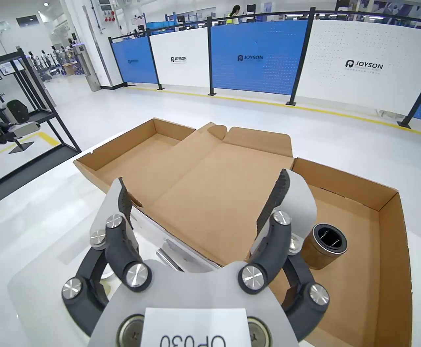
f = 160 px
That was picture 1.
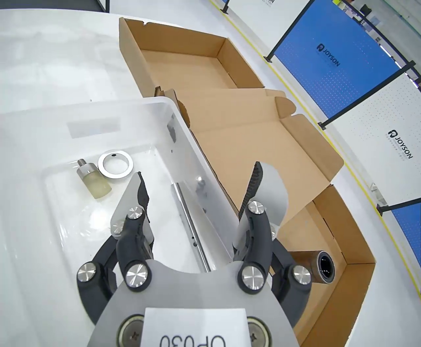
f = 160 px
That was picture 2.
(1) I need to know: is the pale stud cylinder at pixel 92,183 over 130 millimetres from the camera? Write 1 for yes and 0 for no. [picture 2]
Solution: 1
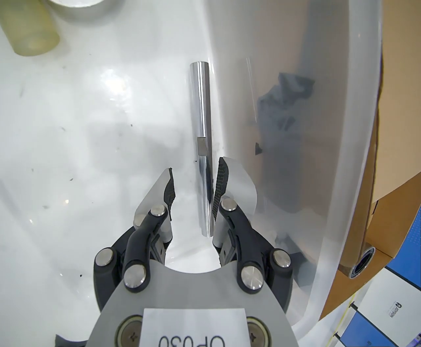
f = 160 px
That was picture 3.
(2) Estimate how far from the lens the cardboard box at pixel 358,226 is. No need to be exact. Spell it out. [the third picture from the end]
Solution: three hundred one millimetres
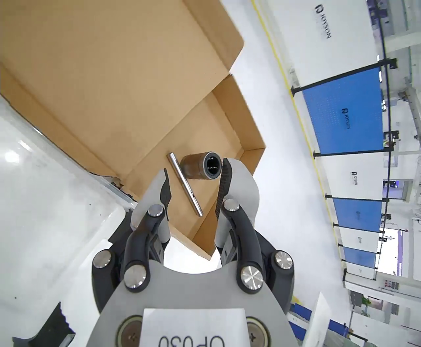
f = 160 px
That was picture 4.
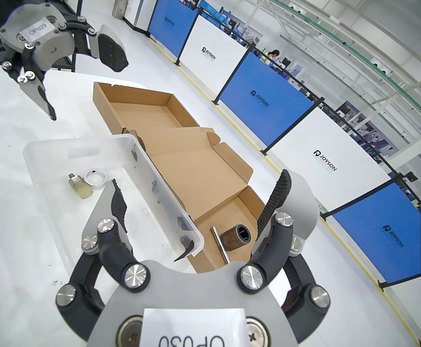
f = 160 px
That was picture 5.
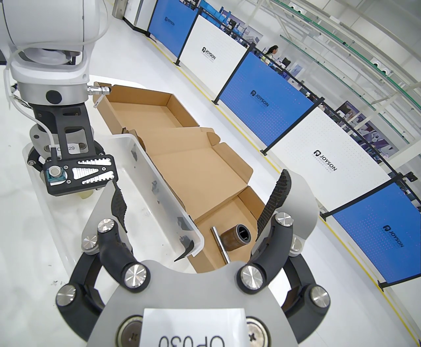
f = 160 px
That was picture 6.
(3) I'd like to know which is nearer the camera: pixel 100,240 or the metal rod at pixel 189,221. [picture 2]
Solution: pixel 100,240
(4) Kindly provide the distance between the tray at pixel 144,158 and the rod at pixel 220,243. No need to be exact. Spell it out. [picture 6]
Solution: two hundred eighty-five millimetres
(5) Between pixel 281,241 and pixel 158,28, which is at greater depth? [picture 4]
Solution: pixel 281,241
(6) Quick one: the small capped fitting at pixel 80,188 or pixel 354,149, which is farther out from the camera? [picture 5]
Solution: pixel 354,149
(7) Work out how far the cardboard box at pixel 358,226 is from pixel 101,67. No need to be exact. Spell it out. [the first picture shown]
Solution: five thousand two hundred thirty-two millimetres
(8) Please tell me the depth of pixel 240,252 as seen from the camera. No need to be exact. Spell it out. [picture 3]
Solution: sixty-nine millimetres
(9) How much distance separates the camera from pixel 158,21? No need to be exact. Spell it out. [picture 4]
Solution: two hundred forty-five millimetres
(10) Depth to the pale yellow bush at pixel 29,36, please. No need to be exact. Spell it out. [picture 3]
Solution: eighty millimetres
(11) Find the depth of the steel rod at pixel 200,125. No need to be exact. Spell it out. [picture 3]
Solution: one hundred twenty-nine millimetres
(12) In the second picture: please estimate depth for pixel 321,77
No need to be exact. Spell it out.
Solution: two thousand thirty-eight millimetres
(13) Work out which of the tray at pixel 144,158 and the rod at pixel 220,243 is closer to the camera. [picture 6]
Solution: the tray
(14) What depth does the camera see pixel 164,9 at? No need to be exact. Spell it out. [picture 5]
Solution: three thousand four hundred nineteen millimetres
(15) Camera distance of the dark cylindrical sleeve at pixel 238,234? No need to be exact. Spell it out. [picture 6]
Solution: three hundred eighty-six millimetres
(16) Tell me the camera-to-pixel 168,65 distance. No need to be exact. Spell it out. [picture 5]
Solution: three thousand two hundred six millimetres
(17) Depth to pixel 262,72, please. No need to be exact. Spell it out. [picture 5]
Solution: two thousand five hundred one millimetres
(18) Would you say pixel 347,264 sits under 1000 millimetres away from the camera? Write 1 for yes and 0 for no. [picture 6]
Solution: 0
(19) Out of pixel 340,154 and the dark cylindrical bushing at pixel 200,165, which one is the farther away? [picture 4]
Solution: pixel 340,154
